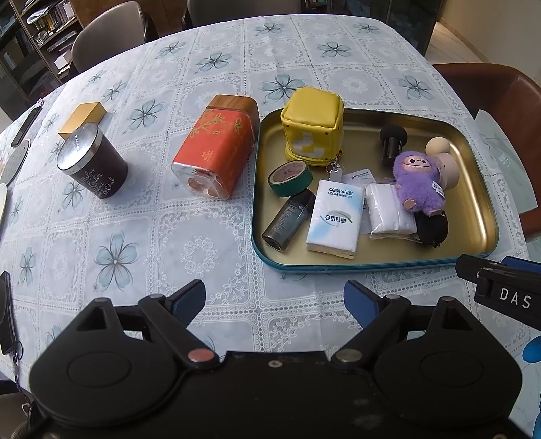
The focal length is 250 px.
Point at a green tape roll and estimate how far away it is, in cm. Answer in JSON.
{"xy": [290, 179], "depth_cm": 26.2}
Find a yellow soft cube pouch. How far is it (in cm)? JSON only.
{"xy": [312, 114], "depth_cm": 24.9}
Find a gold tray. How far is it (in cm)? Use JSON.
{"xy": [474, 233], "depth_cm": 25.8}
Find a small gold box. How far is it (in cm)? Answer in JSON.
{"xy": [93, 111], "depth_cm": 36.8}
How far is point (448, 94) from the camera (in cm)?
36.6
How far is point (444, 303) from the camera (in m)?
0.082
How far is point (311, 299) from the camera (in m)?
0.251
